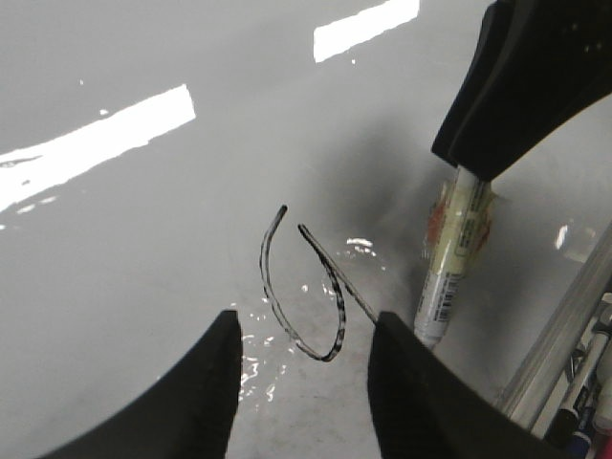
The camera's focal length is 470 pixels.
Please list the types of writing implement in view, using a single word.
Markers

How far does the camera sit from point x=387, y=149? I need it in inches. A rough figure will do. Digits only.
11

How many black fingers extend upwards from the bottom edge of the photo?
Two fingers

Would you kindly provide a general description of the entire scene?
A grey surface with bright reflections fills most of the view, and a thin, dark, bent strand lies on it. At the upper right, a black gripper-like part is at the top of a white marker with dark printing. Black fingers reach in from the bottom edge, and further markers are partly visible beside a grey edge at the lower right.

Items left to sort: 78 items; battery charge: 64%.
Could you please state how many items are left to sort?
78 items

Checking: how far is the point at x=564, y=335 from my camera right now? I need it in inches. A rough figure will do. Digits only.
11

